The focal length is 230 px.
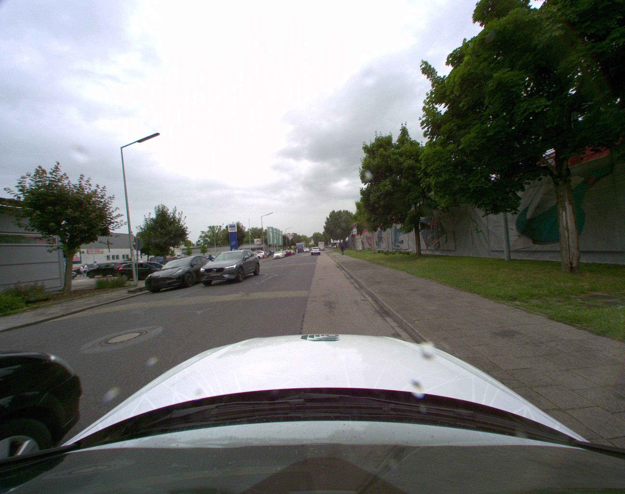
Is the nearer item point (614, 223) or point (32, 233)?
point (614, 223)

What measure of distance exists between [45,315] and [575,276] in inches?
637

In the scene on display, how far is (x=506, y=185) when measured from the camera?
7.38 metres

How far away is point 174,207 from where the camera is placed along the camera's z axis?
22.9m

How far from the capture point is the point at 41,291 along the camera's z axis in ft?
33.9

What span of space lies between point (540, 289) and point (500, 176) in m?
4.69

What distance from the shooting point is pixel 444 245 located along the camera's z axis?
16860 millimetres

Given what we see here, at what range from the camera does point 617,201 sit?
6.92 metres

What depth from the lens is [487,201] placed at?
23.1ft

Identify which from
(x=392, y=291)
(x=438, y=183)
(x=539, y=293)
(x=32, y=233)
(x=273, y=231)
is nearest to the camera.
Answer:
(x=539, y=293)

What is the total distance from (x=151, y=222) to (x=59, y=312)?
602 inches

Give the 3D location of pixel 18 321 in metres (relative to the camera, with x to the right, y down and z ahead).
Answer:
(-9.50, 2.38, 7.44)

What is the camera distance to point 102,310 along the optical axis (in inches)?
296

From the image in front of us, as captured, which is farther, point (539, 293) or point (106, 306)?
point (106, 306)

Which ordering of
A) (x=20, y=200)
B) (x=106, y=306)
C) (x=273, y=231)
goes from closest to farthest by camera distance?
1. (x=106, y=306)
2. (x=20, y=200)
3. (x=273, y=231)

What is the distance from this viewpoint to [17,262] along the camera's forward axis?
41.7 feet

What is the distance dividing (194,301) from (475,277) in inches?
346

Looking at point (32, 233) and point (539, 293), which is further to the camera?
point (32, 233)

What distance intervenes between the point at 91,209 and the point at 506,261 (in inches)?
797

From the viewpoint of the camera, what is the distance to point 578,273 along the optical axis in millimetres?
6229

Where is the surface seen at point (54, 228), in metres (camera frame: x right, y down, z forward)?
(-12.71, -0.80, 11.32)

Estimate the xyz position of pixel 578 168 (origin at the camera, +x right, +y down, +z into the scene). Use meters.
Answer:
(8.85, -2.57, 7.92)

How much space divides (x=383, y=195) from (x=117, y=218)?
16.1m
